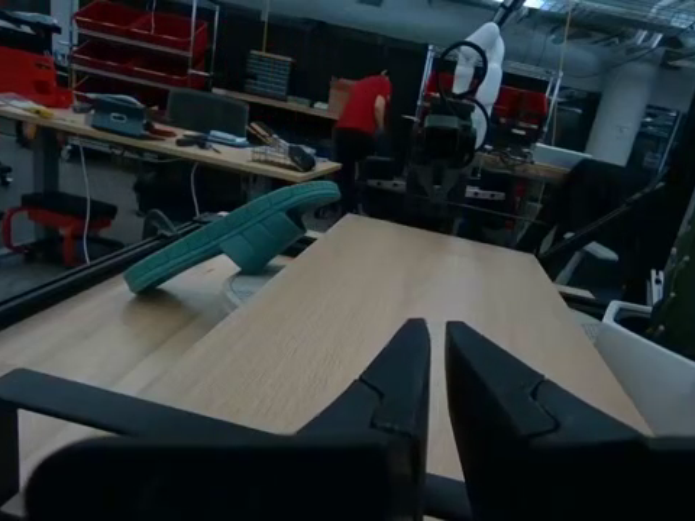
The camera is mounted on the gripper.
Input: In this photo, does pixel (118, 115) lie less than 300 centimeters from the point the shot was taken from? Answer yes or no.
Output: yes
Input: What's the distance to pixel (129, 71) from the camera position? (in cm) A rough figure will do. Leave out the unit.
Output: 468
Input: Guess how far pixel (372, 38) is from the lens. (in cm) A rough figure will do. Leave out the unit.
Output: 448
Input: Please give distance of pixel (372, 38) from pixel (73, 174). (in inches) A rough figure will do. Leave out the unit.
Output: 113
